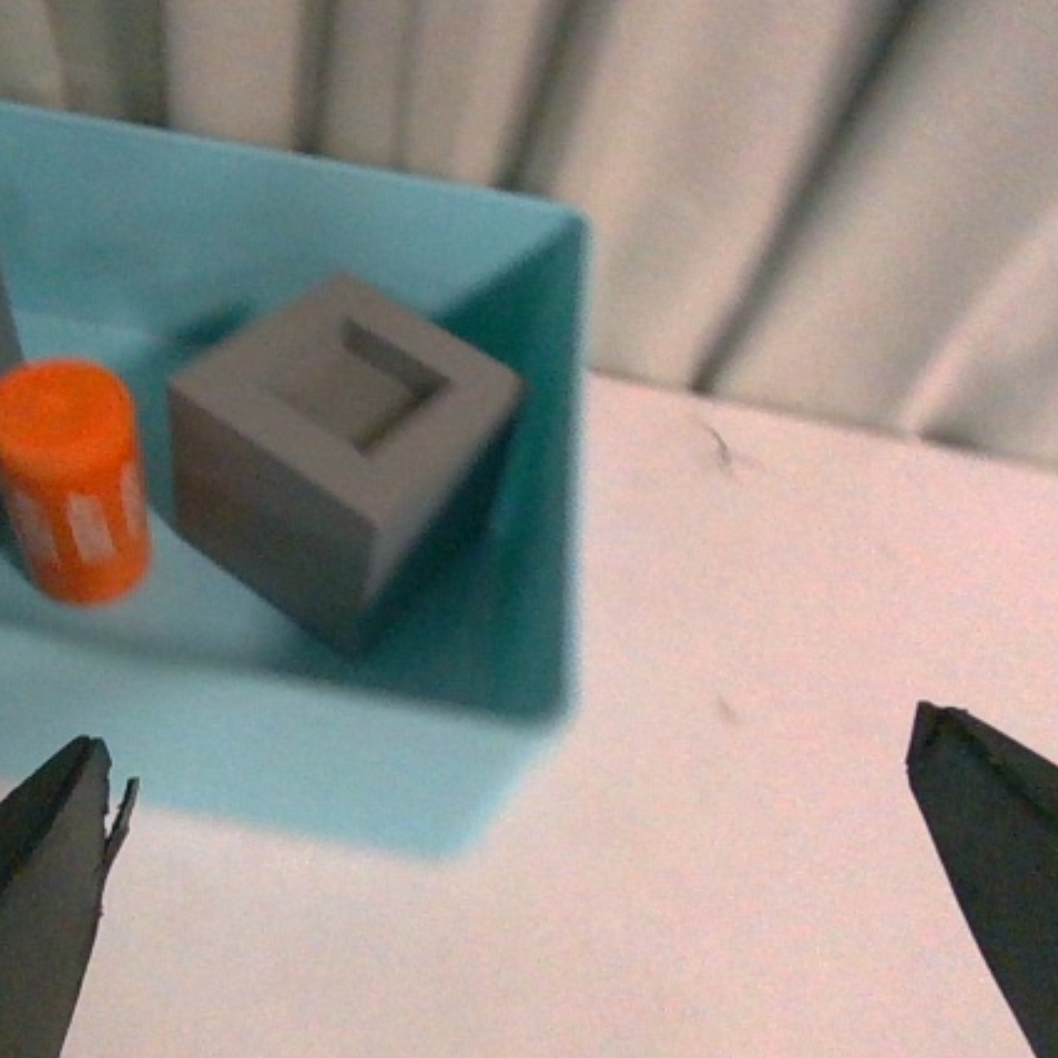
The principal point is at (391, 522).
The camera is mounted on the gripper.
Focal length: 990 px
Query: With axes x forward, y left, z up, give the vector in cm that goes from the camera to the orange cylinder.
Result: 30.9, 10.5, 3.3
